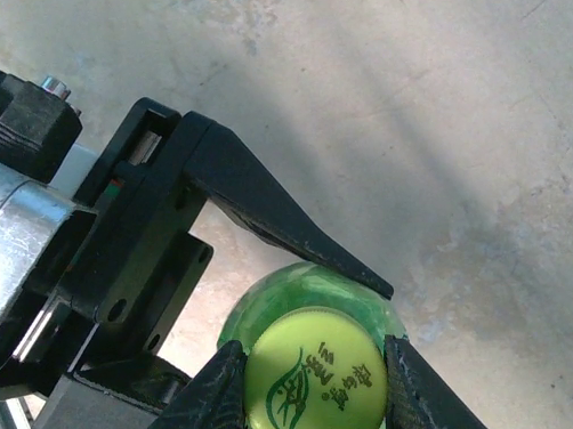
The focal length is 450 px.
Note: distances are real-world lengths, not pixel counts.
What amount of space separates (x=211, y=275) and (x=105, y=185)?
0.613 ft

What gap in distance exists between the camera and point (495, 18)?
0.36 metres

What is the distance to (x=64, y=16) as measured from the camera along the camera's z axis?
0.39 meters

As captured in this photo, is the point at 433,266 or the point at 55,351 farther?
the point at 433,266

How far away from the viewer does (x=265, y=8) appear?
377 mm

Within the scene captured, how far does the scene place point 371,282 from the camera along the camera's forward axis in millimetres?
145

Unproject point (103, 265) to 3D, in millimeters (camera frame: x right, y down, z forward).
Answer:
(-54, 15, 134)

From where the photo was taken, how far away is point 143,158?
14.9cm

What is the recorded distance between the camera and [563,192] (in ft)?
1.04

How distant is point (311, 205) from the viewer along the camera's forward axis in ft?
1.08

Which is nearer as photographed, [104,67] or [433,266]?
[433,266]

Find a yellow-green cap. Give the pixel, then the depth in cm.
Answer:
(316, 387), 8.9 cm

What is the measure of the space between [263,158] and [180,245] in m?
0.17

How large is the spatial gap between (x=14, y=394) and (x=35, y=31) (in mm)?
352

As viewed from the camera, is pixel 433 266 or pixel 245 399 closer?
pixel 245 399

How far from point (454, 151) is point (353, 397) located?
0.928 feet

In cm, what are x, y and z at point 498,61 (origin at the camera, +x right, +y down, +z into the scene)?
(17.1, -12.4, 34.9)

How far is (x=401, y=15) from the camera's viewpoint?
0.37 metres
